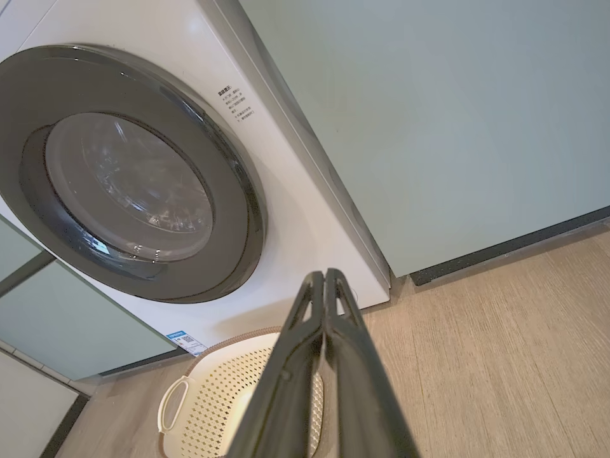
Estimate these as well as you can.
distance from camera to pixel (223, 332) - 835 mm
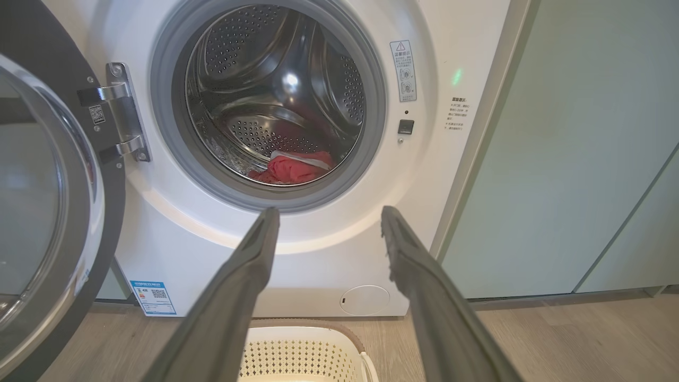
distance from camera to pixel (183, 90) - 374 mm
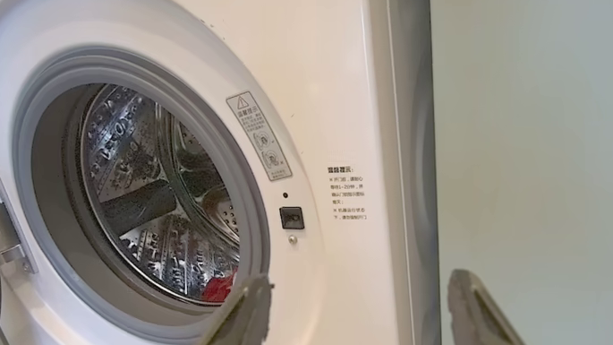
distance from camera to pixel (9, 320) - 652 mm
